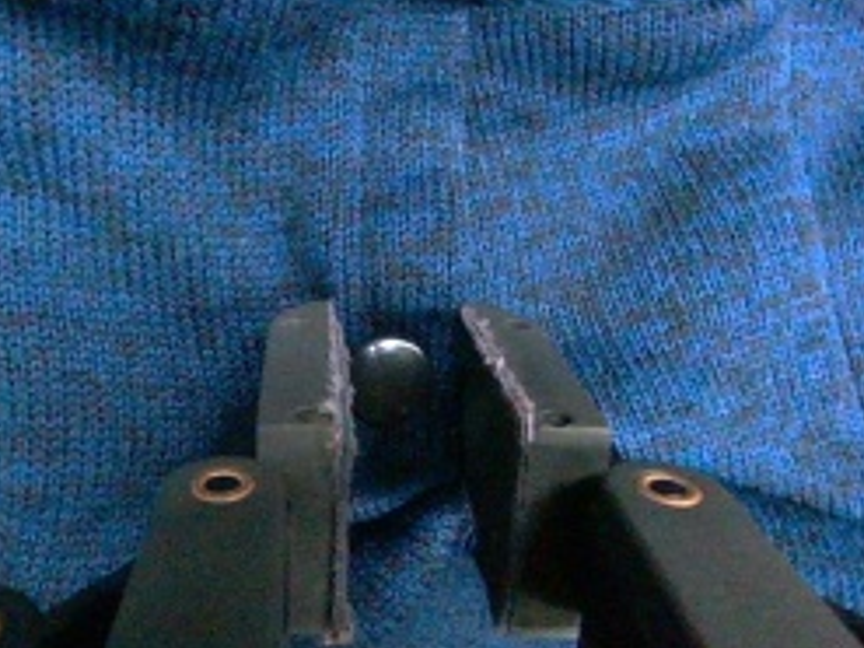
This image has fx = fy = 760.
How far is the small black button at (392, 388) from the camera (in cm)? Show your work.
Physical size ≈ 1.1 cm
Endpoints: (388, 337), (395, 421)
Size in pixels = √((395 − 388)² + (421 − 337)²) = 84 px
Depth = focal length × physical size ÷ size in pixels = 760 × 1.1 ÷ 84 = 10.0 cm
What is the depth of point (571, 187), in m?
0.12
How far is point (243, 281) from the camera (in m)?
0.11
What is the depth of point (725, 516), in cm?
6.7
